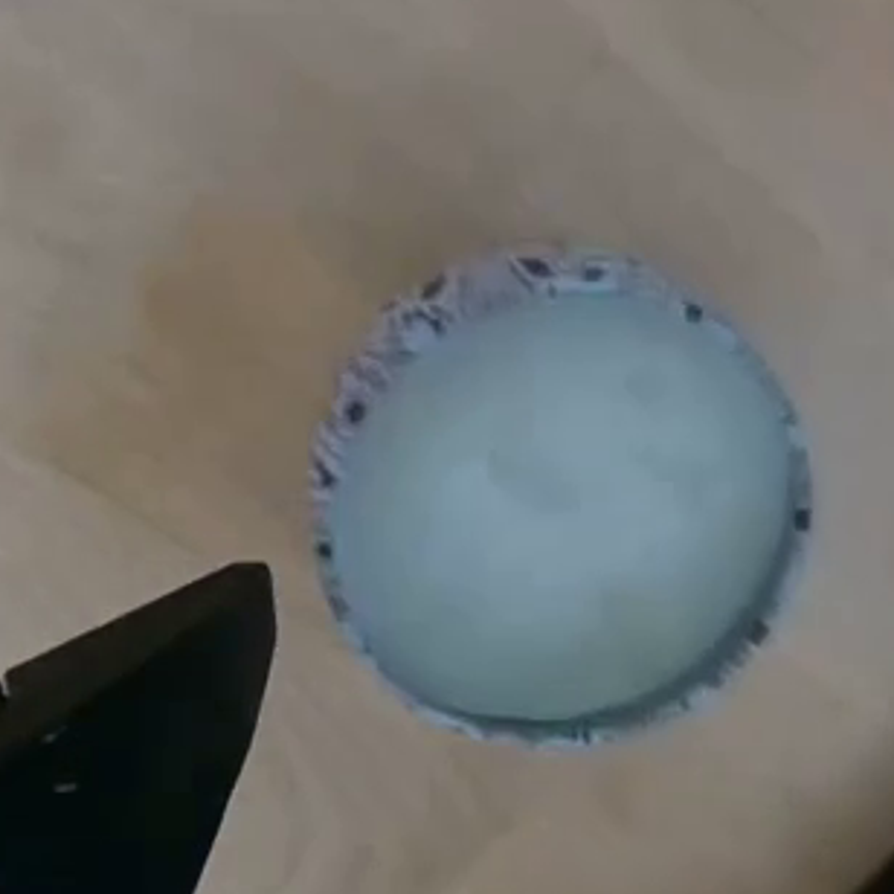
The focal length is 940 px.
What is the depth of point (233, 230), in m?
0.131
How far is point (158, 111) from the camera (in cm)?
12.6
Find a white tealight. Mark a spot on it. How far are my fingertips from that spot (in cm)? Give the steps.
Where the fingertips would meet: pixel (614, 599), depth ≈ 10.9 cm
White tealight: pixel (558, 509), depth ≈ 11.3 cm
Forward = object depth - fingertip depth = 11.3 - 10.9 = 0.4 cm
Right of the fingertips ≈ -0.6 cm
Down from the fingertips ≈ -1.0 cm
Straight-line distance = √(forward² + right² + down²) = √(0.4² + (-0.6)² + (-1.0)²) = 1.2 cm
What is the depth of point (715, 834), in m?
0.171
